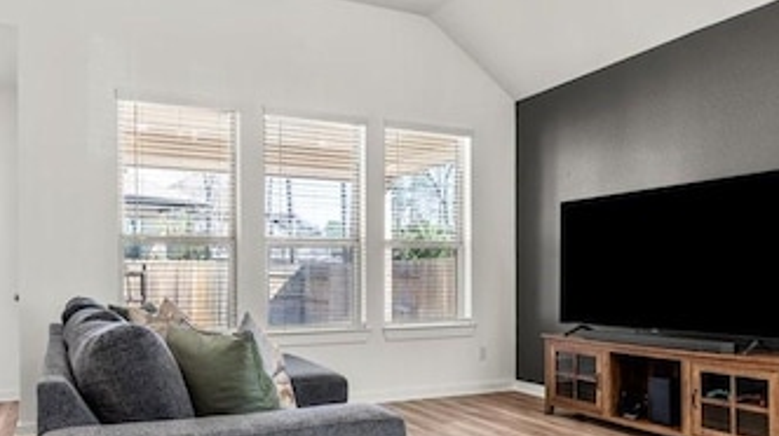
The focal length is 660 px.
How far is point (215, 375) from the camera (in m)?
1.888
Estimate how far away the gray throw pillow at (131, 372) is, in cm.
176.1
